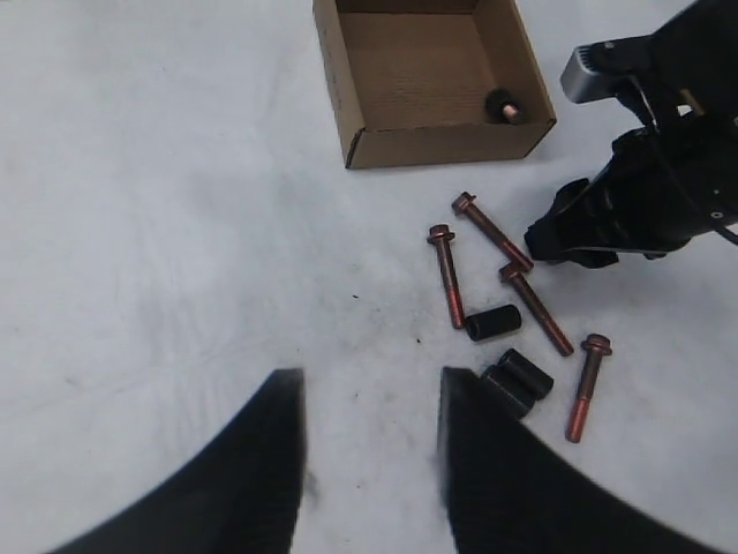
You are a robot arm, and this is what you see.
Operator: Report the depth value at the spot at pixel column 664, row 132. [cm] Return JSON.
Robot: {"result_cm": 27.0}
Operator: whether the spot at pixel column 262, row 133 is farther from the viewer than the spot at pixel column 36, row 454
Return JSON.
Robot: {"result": true}
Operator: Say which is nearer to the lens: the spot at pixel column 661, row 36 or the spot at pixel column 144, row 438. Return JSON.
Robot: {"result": "spot at pixel column 661, row 36"}
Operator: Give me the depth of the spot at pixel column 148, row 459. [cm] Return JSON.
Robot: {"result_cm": 32.0}
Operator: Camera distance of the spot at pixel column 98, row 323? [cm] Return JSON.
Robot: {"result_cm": 34.3}
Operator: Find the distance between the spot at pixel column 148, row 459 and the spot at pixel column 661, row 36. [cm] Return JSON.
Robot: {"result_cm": 33.5}
